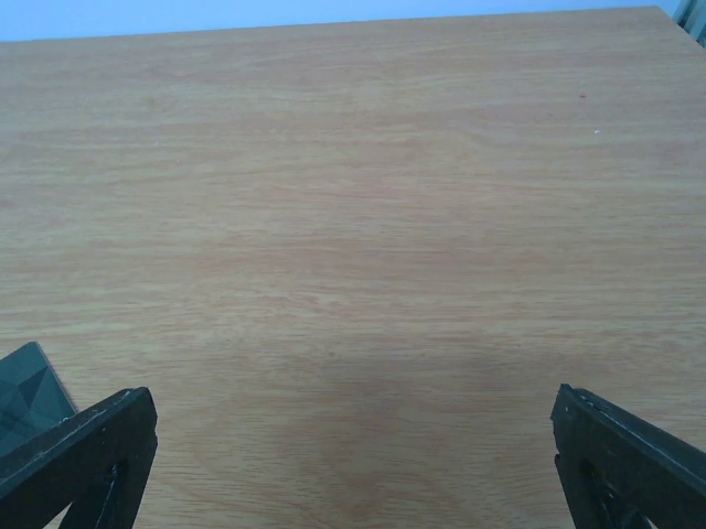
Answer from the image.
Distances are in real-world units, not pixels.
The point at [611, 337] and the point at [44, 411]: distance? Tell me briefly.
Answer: 22.7 cm
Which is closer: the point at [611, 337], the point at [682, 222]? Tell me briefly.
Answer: The point at [611, 337] is closest.
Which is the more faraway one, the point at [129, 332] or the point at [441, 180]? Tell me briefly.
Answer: The point at [441, 180] sits farther back.
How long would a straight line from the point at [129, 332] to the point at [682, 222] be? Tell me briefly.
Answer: I get 26.8 cm.
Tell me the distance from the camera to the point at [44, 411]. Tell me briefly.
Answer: 16.6 cm or so.
